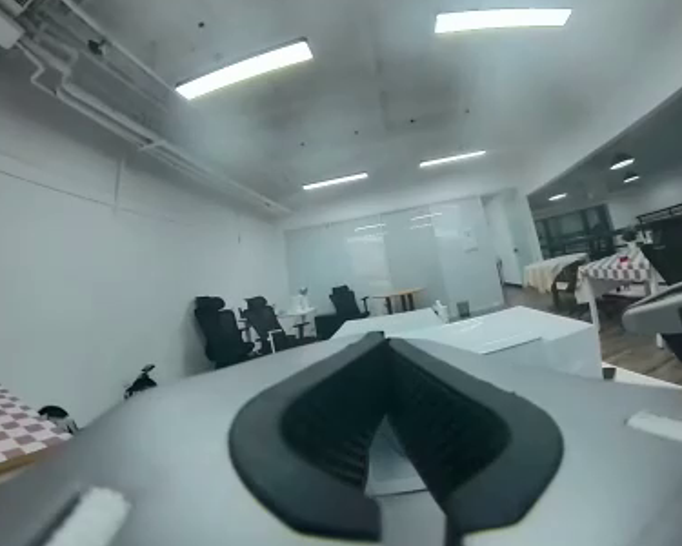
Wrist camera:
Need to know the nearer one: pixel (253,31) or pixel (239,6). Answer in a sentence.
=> The nearer one is pixel (239,6).
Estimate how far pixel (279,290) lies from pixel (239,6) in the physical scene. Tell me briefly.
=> Around 17.3 ft.
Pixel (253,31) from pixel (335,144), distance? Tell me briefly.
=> Roughly 10.1 ft.
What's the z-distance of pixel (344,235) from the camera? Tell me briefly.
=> Approximately 20.0 ft.
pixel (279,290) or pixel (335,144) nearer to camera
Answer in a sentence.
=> That's pixel (335,144).
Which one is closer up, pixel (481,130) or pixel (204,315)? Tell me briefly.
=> Pixel (204,315).
